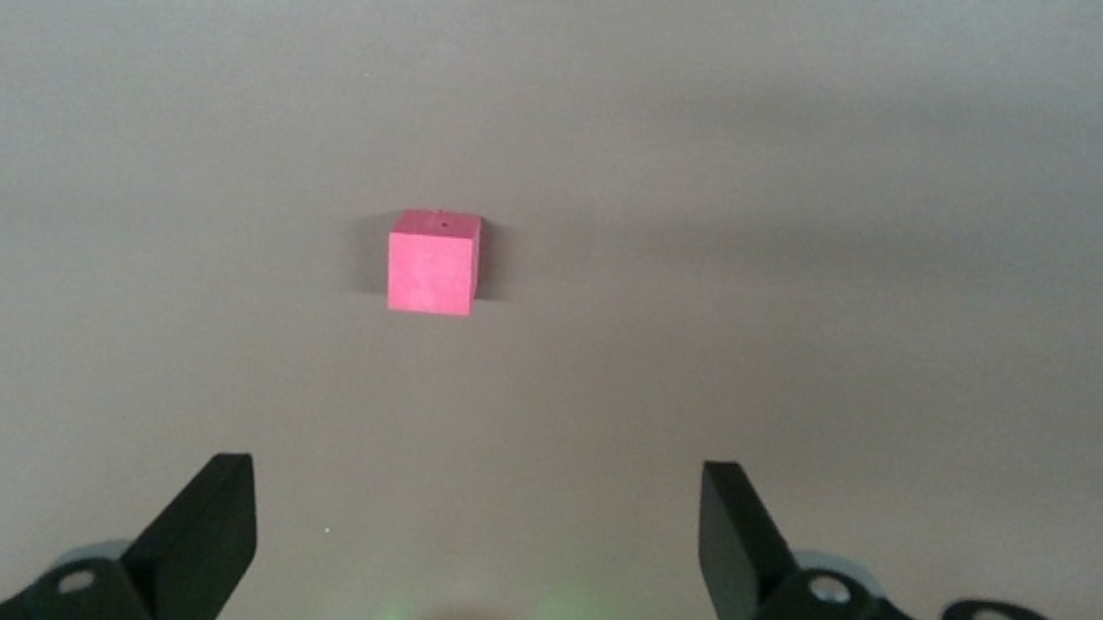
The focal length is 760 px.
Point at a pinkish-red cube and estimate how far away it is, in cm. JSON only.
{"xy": [433, 261], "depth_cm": 54.0}
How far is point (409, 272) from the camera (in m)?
0.544
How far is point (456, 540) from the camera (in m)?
0.671
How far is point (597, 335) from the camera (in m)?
0.614
